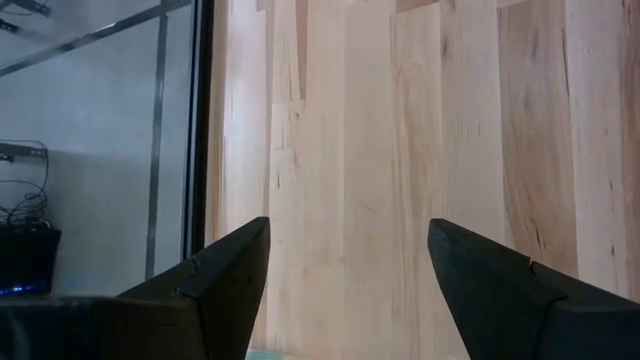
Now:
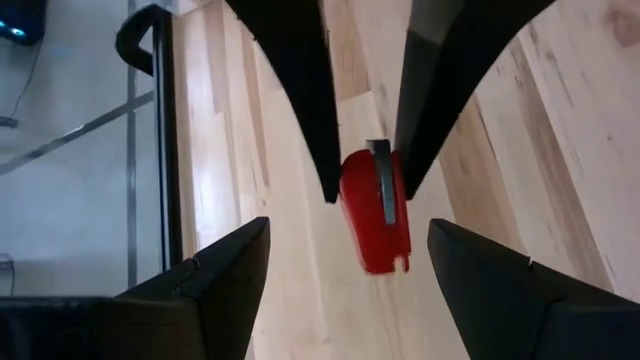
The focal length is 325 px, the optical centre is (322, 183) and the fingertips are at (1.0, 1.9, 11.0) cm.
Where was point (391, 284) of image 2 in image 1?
[418, 218]
